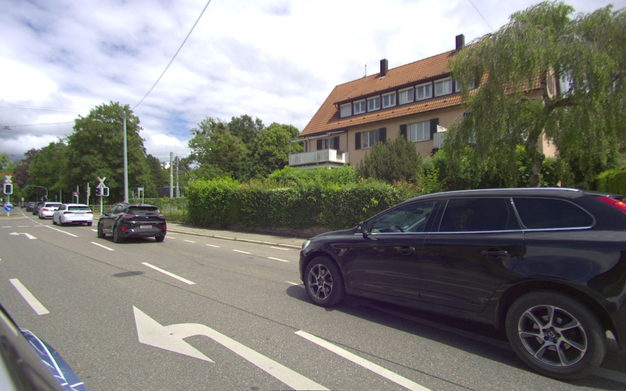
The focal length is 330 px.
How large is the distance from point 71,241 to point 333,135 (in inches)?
751

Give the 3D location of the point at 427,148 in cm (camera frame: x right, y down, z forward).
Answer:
(783, -291, 2125)

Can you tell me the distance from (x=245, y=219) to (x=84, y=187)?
1853 inches

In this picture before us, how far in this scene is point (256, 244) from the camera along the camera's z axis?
1241 centimetres

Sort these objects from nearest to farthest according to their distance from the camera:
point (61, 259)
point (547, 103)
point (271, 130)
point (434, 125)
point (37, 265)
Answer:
point (37, 265) → point (61, 259) → point (547, 103) → point (434, 125) → point (271, 130)

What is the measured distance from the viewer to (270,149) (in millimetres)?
61231

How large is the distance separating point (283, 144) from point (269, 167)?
5199mm

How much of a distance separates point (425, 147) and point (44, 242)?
2027 cm

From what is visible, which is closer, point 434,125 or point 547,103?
point 547,103

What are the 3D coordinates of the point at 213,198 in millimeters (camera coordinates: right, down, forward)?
(-5263, 243, 18044)

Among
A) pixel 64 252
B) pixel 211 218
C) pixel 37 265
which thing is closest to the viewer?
pixel 37 265

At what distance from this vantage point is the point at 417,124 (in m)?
22.1

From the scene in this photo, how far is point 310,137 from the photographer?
82.4 feet

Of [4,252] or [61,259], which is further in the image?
[4,252]

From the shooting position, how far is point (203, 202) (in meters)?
18.7

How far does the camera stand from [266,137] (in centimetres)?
6155

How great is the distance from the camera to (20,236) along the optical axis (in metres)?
14.1

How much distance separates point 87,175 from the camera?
50.3 metres

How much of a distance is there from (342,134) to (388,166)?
35.8 feet

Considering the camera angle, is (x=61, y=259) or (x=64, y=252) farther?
(x=64, y=252)

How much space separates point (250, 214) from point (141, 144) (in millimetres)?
53184

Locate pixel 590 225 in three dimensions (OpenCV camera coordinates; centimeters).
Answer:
(241, 26, 277)

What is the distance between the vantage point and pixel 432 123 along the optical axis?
20.9 m
